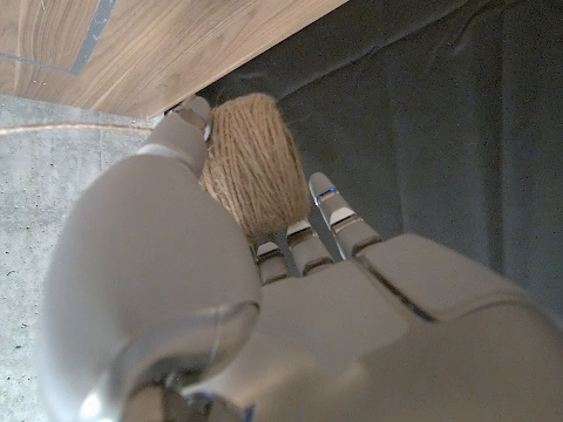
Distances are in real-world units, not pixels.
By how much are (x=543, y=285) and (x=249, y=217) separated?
0.303m

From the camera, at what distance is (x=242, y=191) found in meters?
0.115

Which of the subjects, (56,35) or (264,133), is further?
(56,35)

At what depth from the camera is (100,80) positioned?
0.537 meters

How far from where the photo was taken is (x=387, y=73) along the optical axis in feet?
1.174

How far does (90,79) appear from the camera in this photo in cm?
52.7

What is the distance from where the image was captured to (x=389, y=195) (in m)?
0.363

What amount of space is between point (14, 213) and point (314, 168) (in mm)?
735

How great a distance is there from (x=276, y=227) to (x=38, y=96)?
808mm

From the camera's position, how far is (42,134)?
61.1 centimetres

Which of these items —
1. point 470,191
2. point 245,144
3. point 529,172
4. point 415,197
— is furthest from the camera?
point 415,197

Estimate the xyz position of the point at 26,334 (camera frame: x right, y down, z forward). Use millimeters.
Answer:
(-659, 295, 577)

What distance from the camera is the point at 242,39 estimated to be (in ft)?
1.481

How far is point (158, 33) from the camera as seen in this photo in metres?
0.407

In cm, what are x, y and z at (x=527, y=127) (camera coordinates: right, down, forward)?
(22.3, -7.1, 28.1)

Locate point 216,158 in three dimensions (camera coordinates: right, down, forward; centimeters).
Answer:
(-2.9, -2.1, 11.3)

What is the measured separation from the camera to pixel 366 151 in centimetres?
38.0

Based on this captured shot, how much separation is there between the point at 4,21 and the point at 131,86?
0.247 metres

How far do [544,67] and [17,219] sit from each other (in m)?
0.953

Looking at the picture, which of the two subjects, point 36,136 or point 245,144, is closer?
point 245,144

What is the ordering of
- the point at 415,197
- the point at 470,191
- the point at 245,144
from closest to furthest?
the point at 245,144 < the point at 470,191 < the point at 415,197

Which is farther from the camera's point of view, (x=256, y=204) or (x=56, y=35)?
(x=56, y=35)

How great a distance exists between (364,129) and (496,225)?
17.6 centimetres
